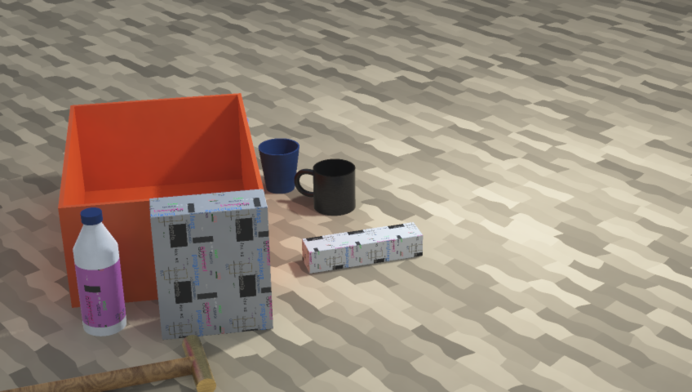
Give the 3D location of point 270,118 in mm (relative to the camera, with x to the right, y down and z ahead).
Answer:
(-157, -162, 2399)

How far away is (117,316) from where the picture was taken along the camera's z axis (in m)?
1.675

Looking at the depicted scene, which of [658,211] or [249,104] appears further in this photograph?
[249,104]

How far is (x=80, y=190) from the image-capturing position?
199.8cm

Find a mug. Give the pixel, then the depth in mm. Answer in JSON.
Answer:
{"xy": [330, 186], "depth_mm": 1980}

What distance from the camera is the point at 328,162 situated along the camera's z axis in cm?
203.6

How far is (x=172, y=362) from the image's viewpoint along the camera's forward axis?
5.162 ft

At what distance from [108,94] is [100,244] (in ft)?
3.175

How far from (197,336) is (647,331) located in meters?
0.651

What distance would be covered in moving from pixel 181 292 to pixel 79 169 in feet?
1.587

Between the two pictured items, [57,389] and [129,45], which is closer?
[57,389]

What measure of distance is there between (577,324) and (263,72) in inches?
46.62

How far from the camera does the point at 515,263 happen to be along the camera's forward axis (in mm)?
1853

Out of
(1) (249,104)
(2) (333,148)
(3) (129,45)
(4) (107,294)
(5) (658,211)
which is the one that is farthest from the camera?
(3) (129,45)

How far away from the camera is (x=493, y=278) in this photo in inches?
71.27

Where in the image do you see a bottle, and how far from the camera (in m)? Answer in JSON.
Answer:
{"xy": [99, 277], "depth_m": 1.634}

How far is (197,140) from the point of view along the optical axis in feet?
6.842

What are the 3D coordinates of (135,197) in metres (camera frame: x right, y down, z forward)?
(-0.380, 0.002, 2.072)

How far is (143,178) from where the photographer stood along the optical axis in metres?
2.101
